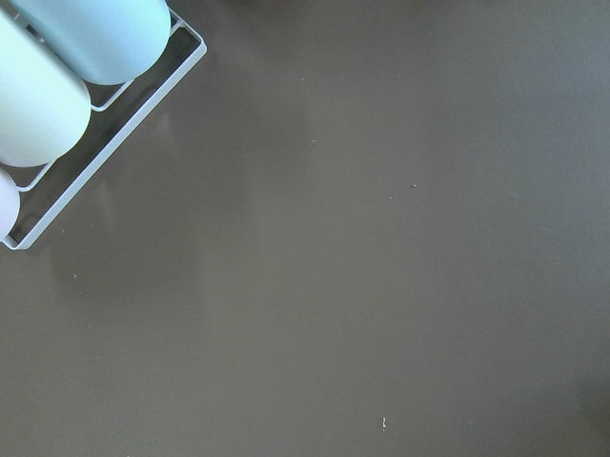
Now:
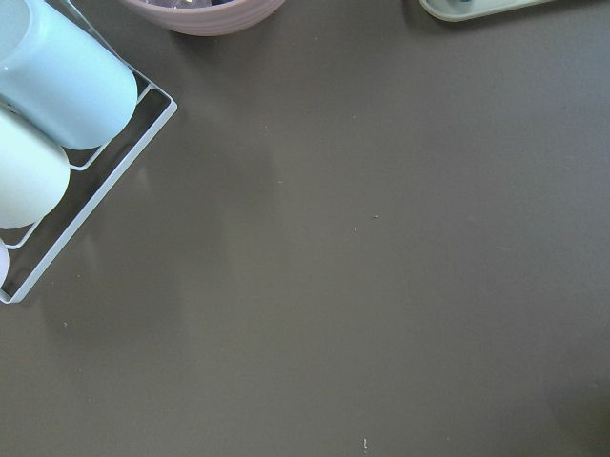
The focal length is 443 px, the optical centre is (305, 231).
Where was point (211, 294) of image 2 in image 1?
[232, 256]
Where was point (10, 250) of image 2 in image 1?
[20, 193]
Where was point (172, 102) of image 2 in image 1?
[201, 43]
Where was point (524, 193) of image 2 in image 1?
[574, 173]
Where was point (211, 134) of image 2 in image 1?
[242, 83]
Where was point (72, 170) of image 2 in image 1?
[92, 110]
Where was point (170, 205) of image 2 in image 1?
[193, 157]
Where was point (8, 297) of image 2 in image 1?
[14, 243]
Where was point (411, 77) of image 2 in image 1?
[464, 36]
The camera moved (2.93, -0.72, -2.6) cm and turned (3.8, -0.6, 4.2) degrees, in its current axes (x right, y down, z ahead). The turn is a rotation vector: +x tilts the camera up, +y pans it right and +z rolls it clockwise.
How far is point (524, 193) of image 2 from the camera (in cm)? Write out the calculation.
In image 1: (574, 173)
Lens distortion: small
Corrected for the turn = (574, 173) rotated by (-3.8, 0.6, -4.2) degrees = (574, 183)
Parallax in x = 574 - 524 = 50 px
Pixels from centre = 574 - 305 = 269 px
Depth = (focal length * move right - pixels from centre * move ahead) / parallax = (443 * 2.93 - 269 * (-2.6)) / 50 = (1297.99 - (-699.4)) / 50 = 1997.39 / 50 = 39.9 cm
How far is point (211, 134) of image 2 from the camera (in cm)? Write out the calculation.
In image 1: (242, 83)
Lens distortion: small
Corrected for the turn = (242, 83) rotated by (-3.8, 0.6, -4.2) degrees = (239, 120)
Parallax in x = 239 - 211 = 28 px
Pixels from centre = 239 - 305 = -66 px
Depth = (focal length * move right - pixels from centre * move ahead) / parallax = (443 * 2.93 - (-66) * (-2.6)) / 28 = (1297.99 - 171.6) / 28 = 1126.39 / 28 = 40.2 cm
